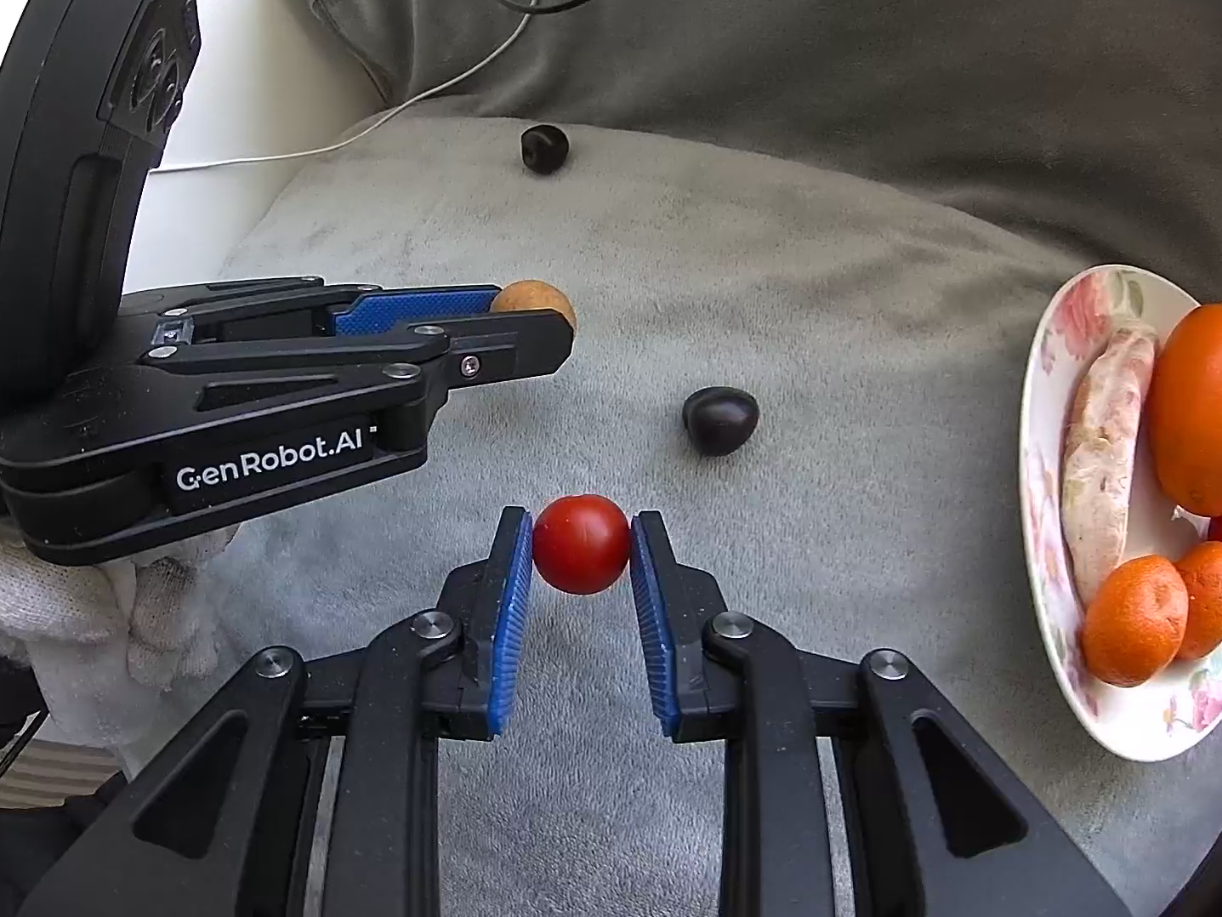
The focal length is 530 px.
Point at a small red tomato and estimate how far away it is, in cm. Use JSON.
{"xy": [578, 532], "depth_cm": 11.2}
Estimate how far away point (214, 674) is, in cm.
16.6
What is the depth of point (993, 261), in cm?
15.8
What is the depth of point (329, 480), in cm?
7.9
